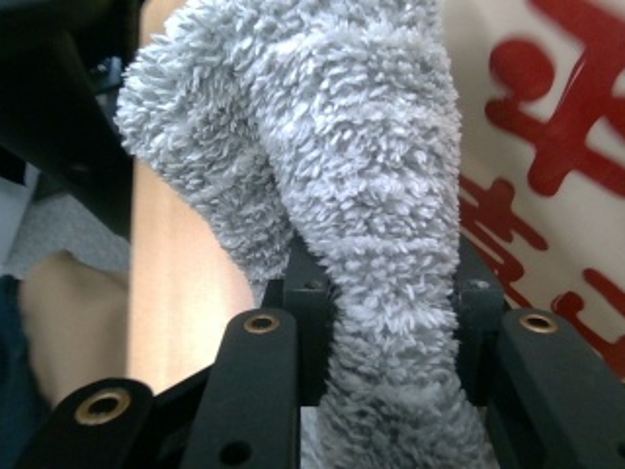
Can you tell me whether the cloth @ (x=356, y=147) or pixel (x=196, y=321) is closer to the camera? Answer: the cloth @ (x=356, y=147)
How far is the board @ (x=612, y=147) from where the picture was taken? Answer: roughly 86 millimetres
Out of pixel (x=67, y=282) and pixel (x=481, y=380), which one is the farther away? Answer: pixel (x=67, y=282)
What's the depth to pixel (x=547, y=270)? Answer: roughly 120 millimetres
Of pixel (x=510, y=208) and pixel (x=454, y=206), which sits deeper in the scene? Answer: pixel (x=510, y=208)
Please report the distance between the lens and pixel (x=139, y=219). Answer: roughly 264 millimetres
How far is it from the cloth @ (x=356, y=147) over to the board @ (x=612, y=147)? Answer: roughly 57 millimetres
